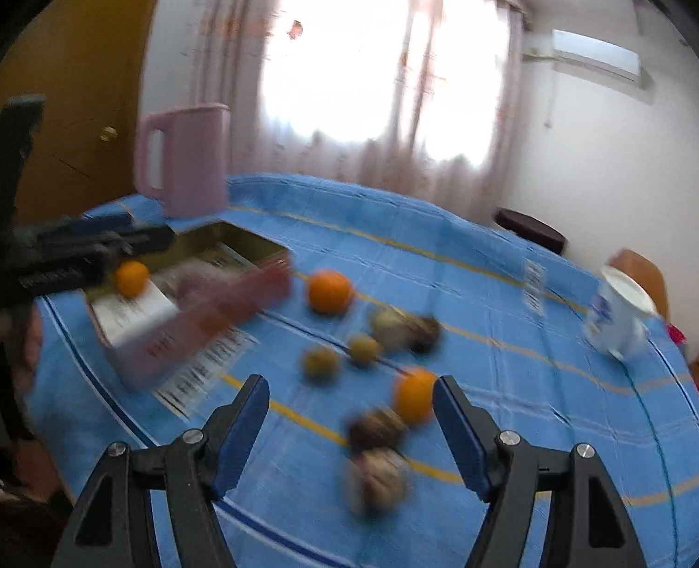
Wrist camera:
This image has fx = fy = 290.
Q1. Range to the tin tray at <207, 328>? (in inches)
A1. 8.3 inches.

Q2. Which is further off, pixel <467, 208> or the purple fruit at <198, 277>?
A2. Pixel <467, 208>.

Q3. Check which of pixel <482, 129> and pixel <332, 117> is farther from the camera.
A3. Pixel <482, 129>.

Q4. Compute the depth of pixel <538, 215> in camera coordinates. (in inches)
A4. 79.5 inches.

